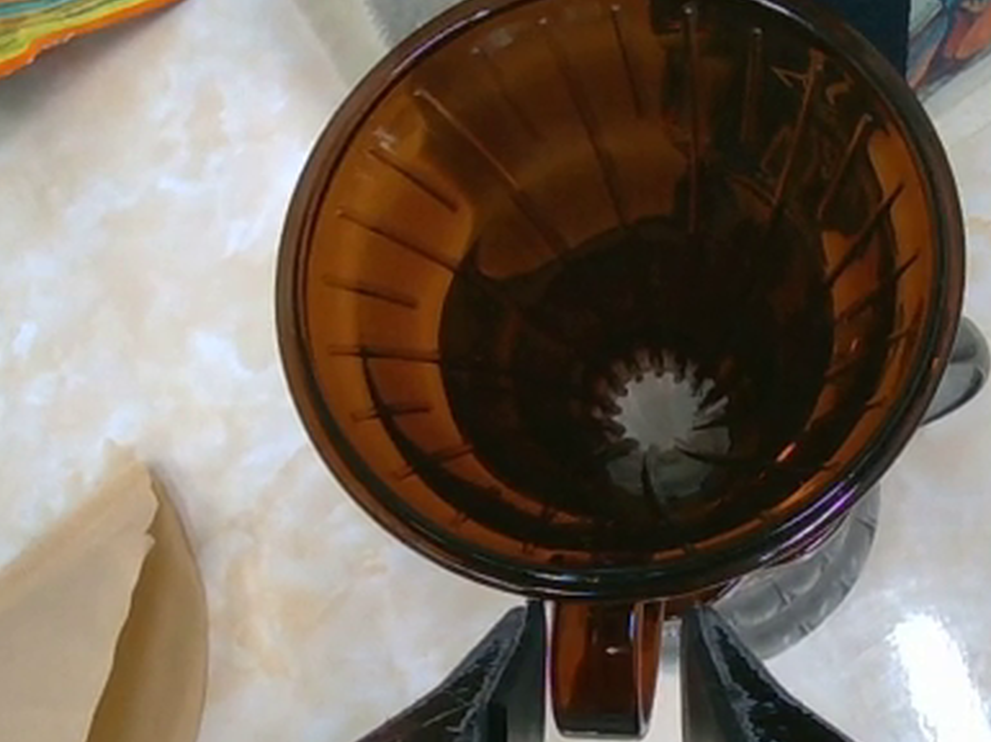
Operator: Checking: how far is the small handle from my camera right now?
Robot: 144 mm
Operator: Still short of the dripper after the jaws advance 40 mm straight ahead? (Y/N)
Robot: Y
